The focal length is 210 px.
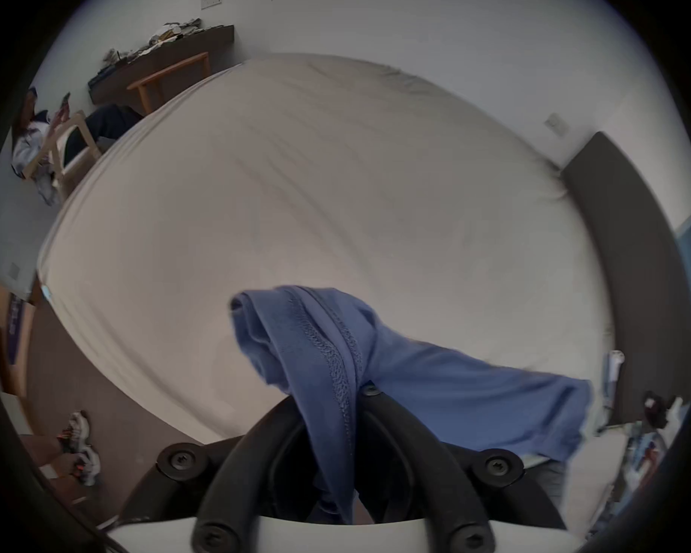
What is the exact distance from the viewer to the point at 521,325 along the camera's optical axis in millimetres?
276

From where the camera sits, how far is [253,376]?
0.639 feet

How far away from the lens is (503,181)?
0.47 meters

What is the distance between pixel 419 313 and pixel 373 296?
63 mm

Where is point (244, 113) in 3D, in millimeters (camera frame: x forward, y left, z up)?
(399, 254, 416)

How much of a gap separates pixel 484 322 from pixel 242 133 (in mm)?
568

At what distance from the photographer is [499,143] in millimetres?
627

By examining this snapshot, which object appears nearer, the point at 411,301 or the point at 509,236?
the point at 411,301

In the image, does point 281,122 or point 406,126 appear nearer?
point 281,122

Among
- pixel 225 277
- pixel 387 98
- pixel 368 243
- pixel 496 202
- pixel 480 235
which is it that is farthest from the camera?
pixel 387 98

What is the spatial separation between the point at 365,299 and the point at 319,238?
3.79 inches

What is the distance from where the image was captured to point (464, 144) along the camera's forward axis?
1.655ft

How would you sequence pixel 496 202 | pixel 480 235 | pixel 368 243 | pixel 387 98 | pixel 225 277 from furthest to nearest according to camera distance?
pixel 387 98
pixel 496 202
pixel 480 235
pixel 368 243
pixel 225 277

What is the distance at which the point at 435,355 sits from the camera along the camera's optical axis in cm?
22.9

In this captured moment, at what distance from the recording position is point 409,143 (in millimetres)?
425

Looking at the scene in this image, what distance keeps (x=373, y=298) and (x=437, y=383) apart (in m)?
0.13

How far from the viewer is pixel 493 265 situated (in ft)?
1.02

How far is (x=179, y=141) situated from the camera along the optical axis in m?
0.33

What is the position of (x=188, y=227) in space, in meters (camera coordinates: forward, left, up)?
(0.244, 0.222, 0.070)

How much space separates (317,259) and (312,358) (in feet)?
0.60

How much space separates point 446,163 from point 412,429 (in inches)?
20.64

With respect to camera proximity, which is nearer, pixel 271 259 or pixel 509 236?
pixel 271 259

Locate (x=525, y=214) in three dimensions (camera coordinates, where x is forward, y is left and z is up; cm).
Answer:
(42.0, -47.4, 16.7)
